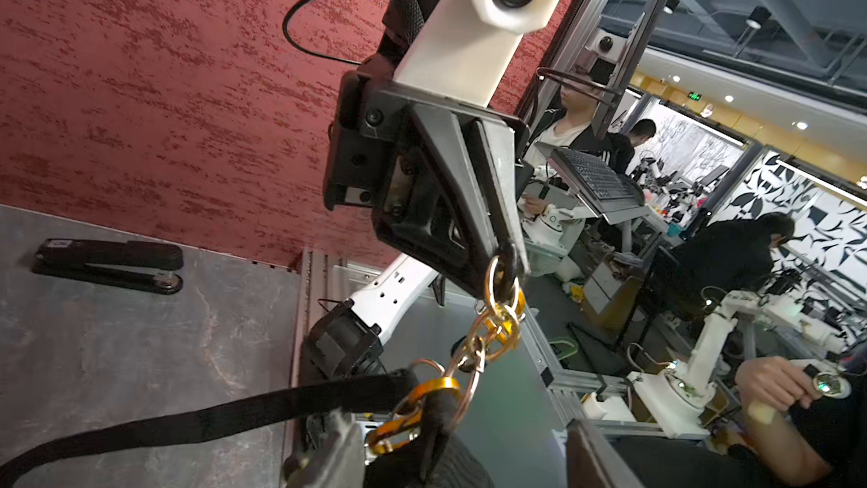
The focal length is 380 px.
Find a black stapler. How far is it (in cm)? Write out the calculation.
Pixel: (67, 258)
Opposite edges: (106, 284), (112, 242)
Apparent size = √((112 - 106)² + (284 - 242)²) = 42 px
True size ≈ 5.3 cm
Distance from the camera = focal length × true size / apparent size = 380 × 5.3 / 42 = 48.0 cm
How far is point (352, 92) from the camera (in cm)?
16.6
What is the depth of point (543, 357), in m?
0.874
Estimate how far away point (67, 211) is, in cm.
59.8
